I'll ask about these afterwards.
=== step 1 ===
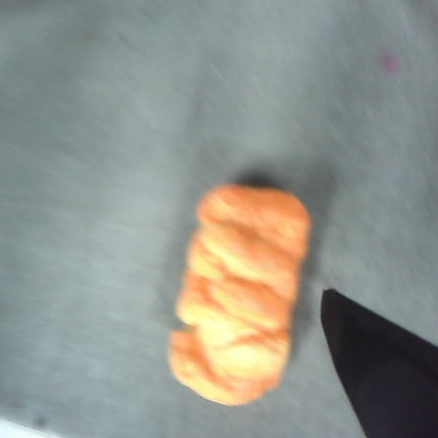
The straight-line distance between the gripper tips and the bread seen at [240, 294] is 103 millimetres.
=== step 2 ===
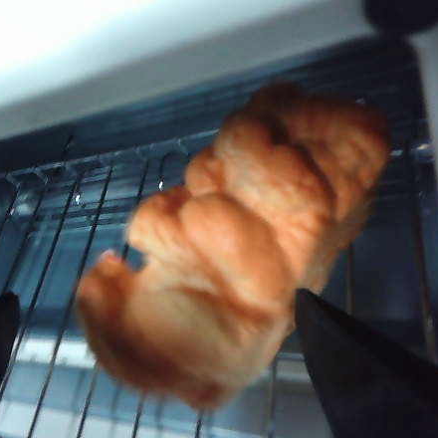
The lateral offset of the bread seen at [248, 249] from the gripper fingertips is 22 millimetres to the right.
